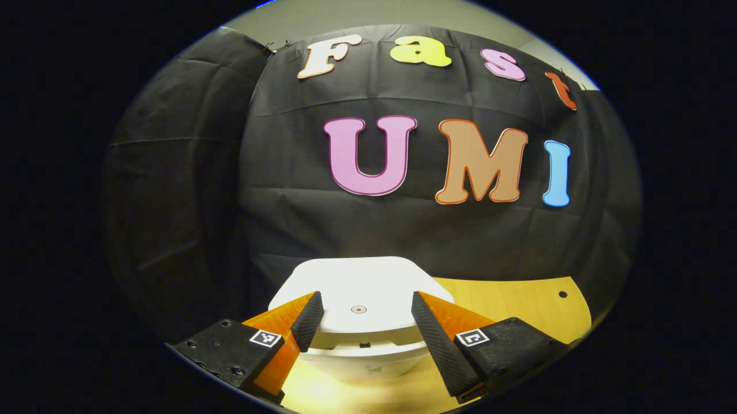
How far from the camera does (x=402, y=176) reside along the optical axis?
556 millimetres

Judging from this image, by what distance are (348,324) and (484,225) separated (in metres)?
0.571

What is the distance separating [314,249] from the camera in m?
0.710

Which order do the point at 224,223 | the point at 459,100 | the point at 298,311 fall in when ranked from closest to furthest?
the point at 298,311 → the point at 459,100 → the point at 224,223

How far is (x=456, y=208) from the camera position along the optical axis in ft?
1.768

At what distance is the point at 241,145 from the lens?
622 millimetres

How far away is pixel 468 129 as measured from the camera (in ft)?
1.427

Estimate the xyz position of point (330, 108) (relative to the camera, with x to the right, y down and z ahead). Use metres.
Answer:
(-0.134, -0.406, 0.544)

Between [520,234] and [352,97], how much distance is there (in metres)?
0.817

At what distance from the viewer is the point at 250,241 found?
738 mm

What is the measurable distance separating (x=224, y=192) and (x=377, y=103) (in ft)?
2.267

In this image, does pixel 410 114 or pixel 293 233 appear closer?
pixel 410 114

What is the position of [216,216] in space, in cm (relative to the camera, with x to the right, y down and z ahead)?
(-59.3, 3.3, 52.7)

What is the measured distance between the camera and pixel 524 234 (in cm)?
47.7

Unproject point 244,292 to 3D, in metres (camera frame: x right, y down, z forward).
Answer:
(-0.606, 0.463, 0.645)

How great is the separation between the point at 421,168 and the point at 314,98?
0.495 meters

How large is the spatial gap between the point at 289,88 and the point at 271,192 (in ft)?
1.694

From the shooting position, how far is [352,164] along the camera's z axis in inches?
23.08

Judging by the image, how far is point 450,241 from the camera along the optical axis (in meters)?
0.579

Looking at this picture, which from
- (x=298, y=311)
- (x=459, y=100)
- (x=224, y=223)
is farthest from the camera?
(x=224, y=223)

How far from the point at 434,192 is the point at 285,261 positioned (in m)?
0.707

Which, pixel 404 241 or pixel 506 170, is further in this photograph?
pixel 404 241
